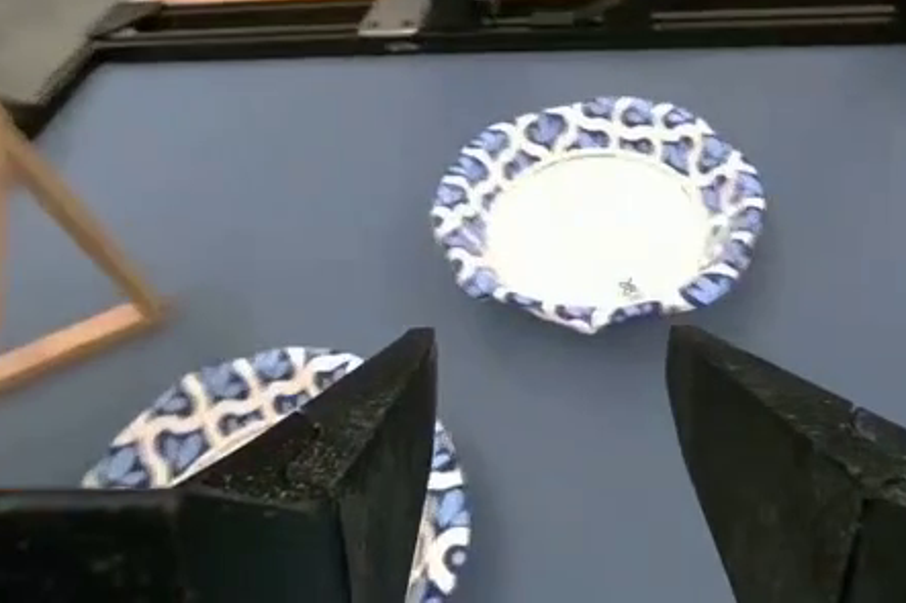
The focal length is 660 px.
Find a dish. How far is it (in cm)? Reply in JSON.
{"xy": [600, 205], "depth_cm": 42.7}
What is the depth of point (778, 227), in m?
0.431
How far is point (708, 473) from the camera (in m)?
0.090
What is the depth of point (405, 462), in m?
0.083
